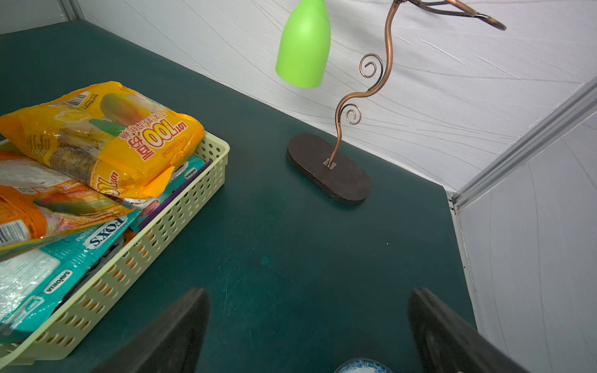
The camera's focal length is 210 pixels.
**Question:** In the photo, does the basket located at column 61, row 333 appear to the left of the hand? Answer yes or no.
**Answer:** yes

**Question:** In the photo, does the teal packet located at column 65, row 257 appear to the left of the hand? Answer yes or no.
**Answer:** yes

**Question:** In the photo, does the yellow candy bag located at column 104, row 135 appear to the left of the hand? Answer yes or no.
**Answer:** yes

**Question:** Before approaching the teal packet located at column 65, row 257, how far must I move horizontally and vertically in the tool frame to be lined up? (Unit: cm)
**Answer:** Move the gripper 25.3 cm left and 7.6 cm down.

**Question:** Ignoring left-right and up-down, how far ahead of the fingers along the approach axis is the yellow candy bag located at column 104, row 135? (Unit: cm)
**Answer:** Still 18.2 cm.

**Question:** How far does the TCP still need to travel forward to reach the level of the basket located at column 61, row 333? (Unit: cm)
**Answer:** Around 5.2 cm forward.

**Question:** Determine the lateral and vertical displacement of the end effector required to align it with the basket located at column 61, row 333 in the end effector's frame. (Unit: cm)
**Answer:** To center the basket located at column 61, row 333 on the tool axis, the gripper moves 23.1 cm left and 11.9 cm down.

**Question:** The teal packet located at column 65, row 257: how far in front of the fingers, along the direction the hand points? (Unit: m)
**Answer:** Roughly 0.098 m.

